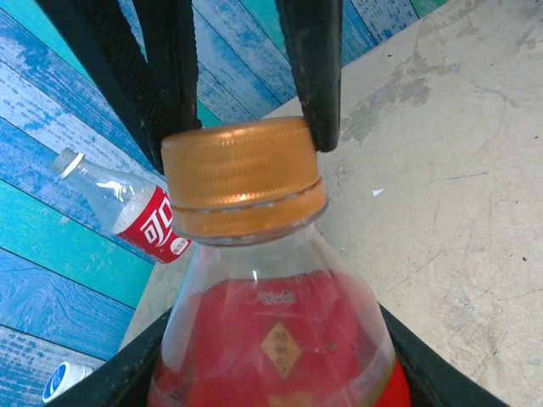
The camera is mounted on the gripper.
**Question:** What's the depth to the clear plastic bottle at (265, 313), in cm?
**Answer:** around 6.2 cm

